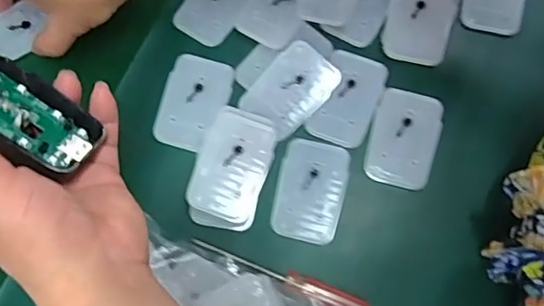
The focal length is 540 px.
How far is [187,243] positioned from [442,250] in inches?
9.42

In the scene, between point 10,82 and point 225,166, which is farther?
point 225,166

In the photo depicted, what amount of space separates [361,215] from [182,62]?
0.692ft

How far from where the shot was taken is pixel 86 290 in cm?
22.8

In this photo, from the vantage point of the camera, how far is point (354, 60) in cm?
40.3

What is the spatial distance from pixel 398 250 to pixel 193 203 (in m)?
0.22

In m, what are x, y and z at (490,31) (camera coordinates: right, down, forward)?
(0.165, -0.092, 0.409)

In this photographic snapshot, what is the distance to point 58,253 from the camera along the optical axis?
22.4cm

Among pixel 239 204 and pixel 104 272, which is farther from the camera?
pixel 239 204

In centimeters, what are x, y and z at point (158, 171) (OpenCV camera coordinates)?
(-8.1, 1.3, 38.6)

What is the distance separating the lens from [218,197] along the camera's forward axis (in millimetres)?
362

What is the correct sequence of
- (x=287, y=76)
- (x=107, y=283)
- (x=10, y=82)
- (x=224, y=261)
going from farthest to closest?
(x=287, y=76) > (x=224, y=261) > (x=10, y=82) > (x=107, y=283)

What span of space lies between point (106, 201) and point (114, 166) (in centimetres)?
3.3

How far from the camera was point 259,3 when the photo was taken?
413 mm

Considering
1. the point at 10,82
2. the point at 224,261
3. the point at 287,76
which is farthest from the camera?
the point at 287,76

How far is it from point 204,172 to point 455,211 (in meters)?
0.24

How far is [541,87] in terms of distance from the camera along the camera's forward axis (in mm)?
418

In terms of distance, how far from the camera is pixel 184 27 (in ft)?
1.35

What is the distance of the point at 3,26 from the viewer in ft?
1.37

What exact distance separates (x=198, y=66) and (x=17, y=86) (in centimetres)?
14.9

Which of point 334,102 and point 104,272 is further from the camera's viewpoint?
point 334,102

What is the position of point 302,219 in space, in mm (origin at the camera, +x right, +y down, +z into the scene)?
(21, 46, 373)

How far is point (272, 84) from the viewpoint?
39.3 centimetres
